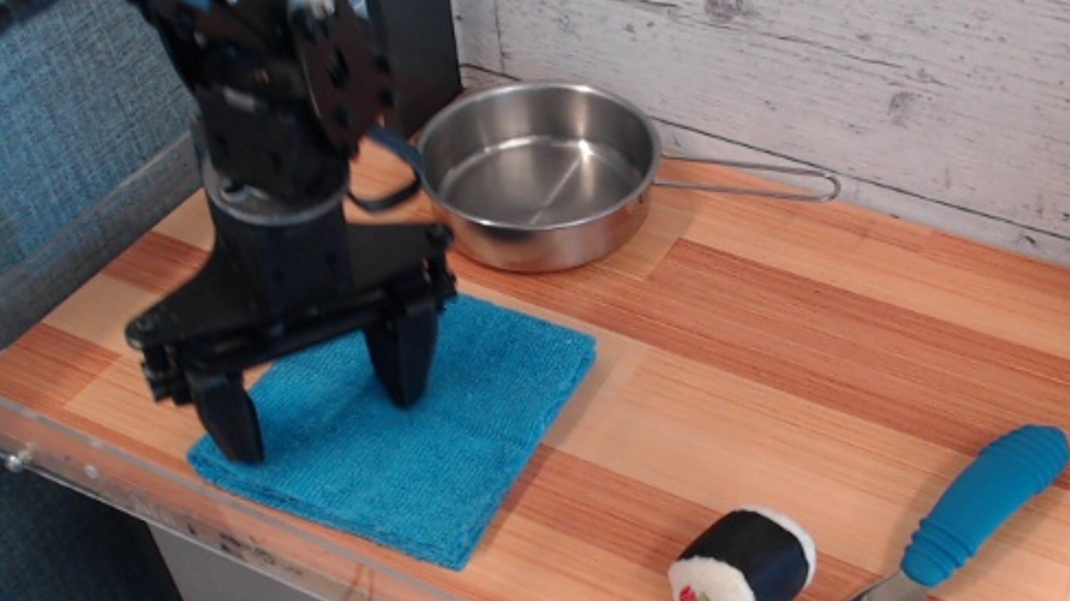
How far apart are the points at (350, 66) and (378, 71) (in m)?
0.02
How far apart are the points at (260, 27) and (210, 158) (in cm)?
6.9
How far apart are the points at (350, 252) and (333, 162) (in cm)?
4.9
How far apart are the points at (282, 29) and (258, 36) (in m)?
0.009
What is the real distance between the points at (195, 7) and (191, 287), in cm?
12.8
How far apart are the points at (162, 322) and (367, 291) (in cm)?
6.6
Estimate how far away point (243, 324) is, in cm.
39.5
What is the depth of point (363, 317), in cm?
43.0
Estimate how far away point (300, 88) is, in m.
0.33
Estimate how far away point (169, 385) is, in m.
0.40
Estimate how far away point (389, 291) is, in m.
0.43
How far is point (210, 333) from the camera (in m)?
0.39
